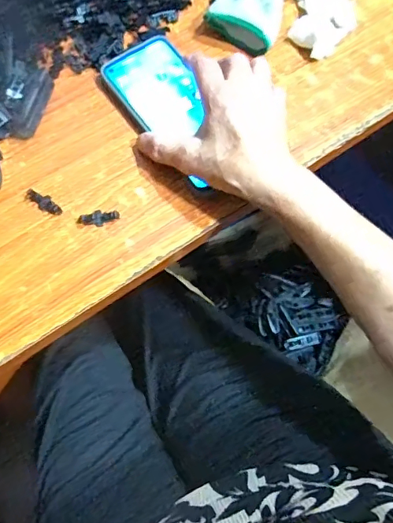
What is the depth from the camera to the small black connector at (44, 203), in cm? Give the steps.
Opposite edges: (29, 189), (59, 215)
Physical size across the view ≈ 3.4 cm
Apparent size = sqrt((59 - 29)^2 + (215 - 189)^2) = 40 px
Focal length ≈ 480 px
Depth = focal length * physical size / apparent size = 480 * 3.4 / 40 = 40.8 cm
